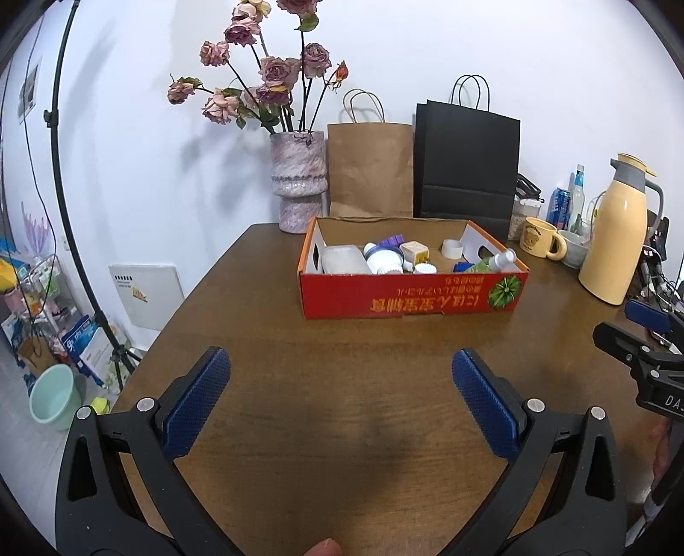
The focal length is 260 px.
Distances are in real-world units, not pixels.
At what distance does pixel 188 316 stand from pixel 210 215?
0.465 metres

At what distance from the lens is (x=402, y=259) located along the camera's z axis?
436mm

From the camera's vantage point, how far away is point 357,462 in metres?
0.173

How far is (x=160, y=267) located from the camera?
0.780 metres

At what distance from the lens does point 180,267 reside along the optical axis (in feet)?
2.586

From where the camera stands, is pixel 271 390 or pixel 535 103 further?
pixel 535 103

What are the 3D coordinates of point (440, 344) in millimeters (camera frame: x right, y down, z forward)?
(121, 89, 295)

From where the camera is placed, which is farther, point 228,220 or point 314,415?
point 228,220

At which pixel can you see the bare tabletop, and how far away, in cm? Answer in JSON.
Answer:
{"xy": [384, 385], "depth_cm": 24.7}

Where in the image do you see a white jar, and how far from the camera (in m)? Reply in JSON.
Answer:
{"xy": [384, 262], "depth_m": 0.427}

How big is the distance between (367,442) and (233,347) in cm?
19.0

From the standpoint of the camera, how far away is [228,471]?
0.156 metres

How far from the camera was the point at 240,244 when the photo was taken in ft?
1.849

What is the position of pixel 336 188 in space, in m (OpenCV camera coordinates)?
(-0.011, -0.201, 0.619)

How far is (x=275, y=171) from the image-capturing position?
0.535 m

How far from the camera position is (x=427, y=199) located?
1.833ft

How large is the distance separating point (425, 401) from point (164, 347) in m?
0.318

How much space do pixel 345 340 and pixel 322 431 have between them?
4.81 inches

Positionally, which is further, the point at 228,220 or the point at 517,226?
the point at 228,220
